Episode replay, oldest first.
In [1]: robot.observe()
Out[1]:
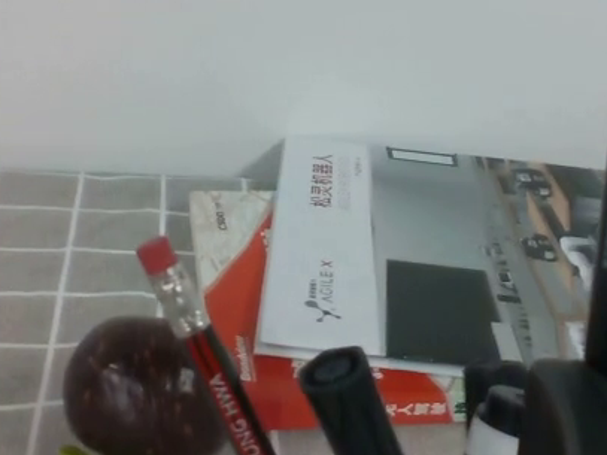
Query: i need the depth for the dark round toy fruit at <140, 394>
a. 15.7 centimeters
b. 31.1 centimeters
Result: b. 31.1 centimeters
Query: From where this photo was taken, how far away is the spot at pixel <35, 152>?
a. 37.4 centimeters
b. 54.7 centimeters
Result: b. 54.7 centimeters
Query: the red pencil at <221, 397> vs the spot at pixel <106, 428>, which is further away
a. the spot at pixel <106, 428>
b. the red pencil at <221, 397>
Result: a. the spot at pixel <106, 428>
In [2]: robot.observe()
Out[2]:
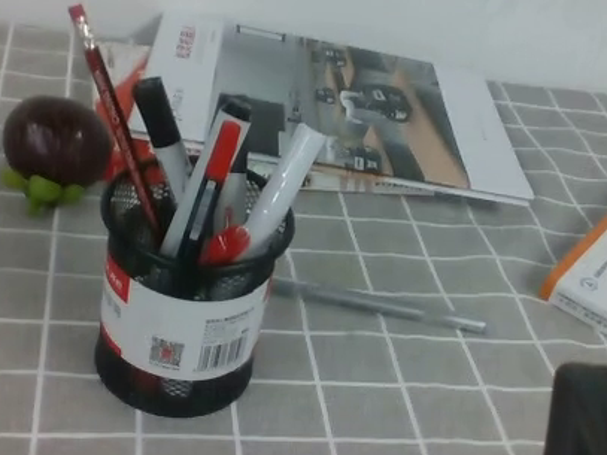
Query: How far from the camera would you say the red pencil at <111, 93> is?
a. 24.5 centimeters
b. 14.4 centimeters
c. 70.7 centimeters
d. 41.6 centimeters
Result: d. 41.6 centimeters
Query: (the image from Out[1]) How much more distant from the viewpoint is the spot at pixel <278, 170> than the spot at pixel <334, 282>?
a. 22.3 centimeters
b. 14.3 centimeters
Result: b. 14.3 centimeters
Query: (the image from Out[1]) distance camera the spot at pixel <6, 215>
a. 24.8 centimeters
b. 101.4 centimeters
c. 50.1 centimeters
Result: c. 50.1 centimeters
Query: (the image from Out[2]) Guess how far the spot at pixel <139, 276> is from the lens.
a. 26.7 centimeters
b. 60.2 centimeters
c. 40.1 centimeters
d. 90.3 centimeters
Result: c. 40.1 centimeters
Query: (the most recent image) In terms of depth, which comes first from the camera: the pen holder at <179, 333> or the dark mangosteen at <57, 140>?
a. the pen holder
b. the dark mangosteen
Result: a. the pen holder
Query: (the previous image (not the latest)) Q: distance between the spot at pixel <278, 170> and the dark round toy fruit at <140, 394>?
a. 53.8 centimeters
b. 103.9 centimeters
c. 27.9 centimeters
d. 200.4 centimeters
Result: c. 27.9 centimeters
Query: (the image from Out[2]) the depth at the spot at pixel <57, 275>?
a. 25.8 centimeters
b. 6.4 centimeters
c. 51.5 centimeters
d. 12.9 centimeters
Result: c. 51.5 centimeters
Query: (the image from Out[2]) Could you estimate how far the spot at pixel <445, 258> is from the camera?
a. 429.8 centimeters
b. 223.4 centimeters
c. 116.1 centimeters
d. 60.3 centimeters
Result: d. 60.3 centimeters
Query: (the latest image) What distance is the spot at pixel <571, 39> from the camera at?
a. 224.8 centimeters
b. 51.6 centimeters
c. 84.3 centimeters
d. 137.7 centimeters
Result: c. 84.3 centimeters
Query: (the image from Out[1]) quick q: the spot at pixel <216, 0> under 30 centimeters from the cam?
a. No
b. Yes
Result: a. No
